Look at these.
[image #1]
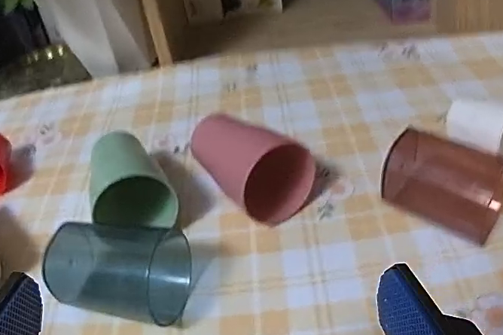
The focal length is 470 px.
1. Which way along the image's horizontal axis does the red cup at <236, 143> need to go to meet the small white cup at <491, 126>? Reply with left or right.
right
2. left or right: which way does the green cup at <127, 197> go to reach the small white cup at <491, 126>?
right
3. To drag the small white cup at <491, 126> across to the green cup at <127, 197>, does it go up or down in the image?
down
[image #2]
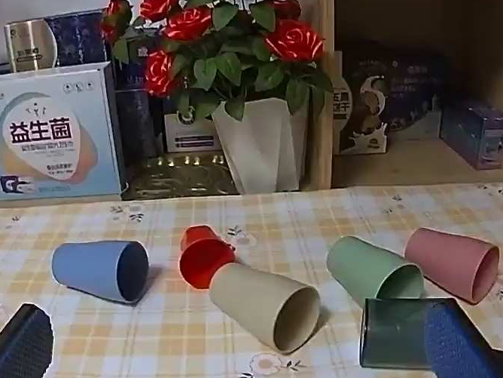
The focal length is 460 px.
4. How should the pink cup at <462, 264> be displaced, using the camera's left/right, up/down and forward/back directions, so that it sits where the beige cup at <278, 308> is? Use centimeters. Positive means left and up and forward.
(21.1, -2.5, -4.6)
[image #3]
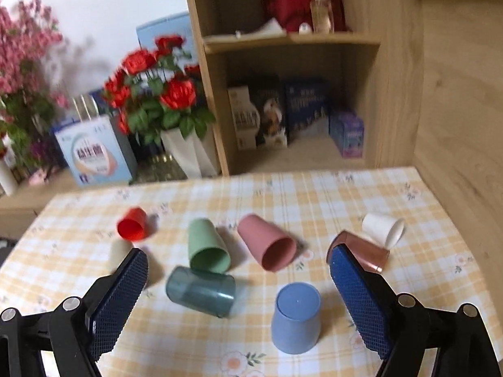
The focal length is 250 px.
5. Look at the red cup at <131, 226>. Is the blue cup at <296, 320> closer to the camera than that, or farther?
closer
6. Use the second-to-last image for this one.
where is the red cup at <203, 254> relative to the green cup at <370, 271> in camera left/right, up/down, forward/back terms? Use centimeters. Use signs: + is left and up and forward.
(17.9, 0.4, 9.0)
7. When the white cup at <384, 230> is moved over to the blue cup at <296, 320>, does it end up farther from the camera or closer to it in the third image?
closer
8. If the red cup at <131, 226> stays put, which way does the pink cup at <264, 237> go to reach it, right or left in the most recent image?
left
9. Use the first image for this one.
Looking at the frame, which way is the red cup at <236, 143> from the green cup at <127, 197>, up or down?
up
